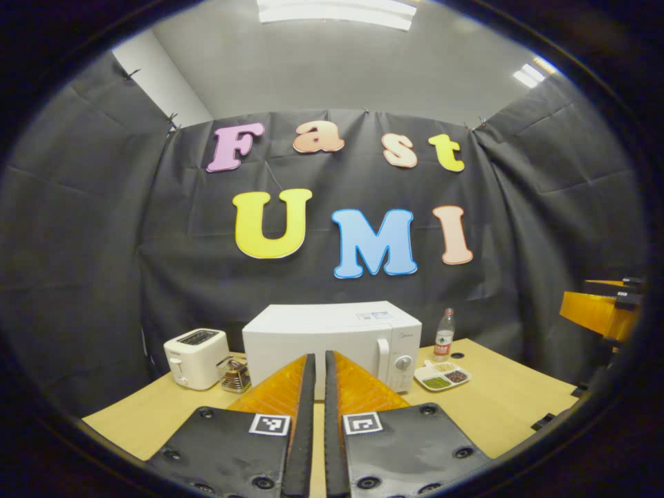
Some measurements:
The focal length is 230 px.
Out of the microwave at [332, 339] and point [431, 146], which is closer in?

microwave at [332, 339]

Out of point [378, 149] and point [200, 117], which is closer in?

point [378, 149]

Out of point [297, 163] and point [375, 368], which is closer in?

point [375, 368]

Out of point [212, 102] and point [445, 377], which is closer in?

point [445, 377]

